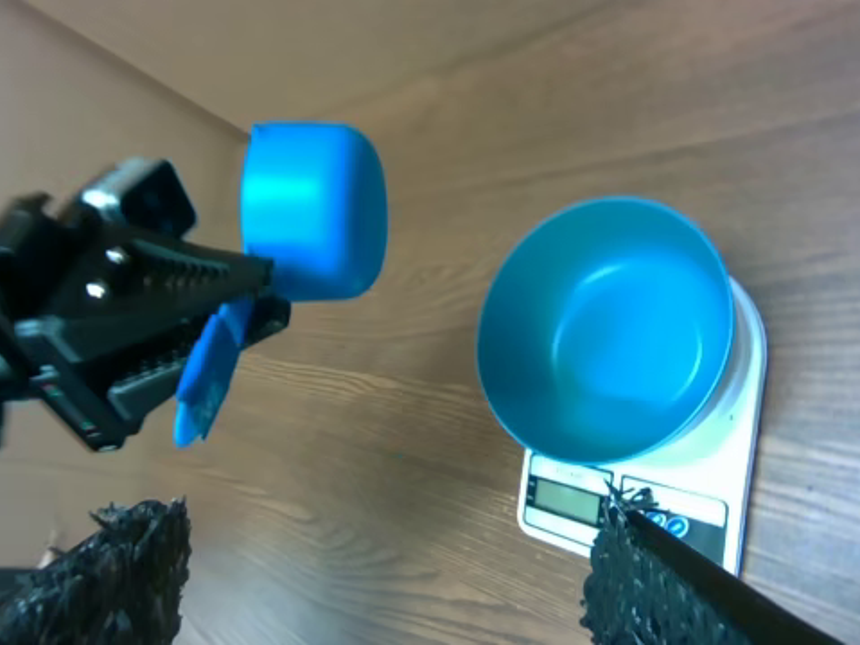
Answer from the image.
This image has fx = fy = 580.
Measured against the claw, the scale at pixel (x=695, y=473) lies right.
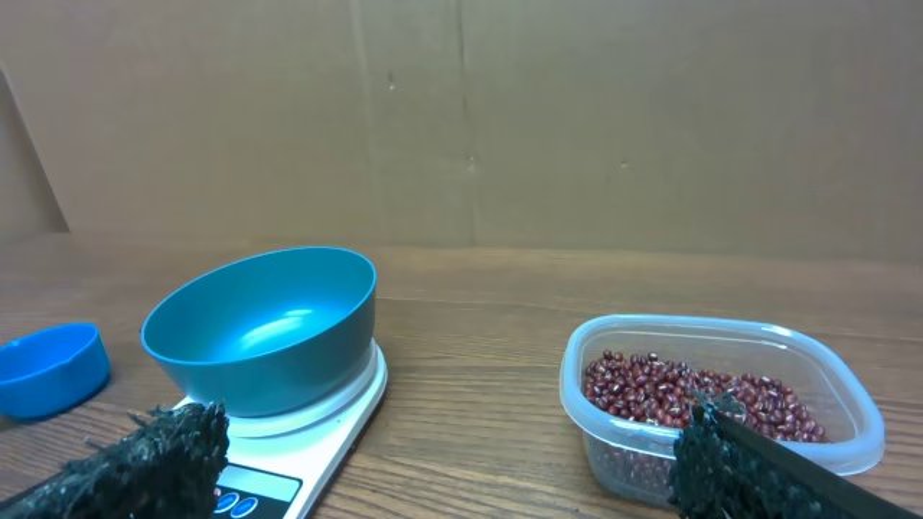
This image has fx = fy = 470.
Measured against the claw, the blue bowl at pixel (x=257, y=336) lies left.
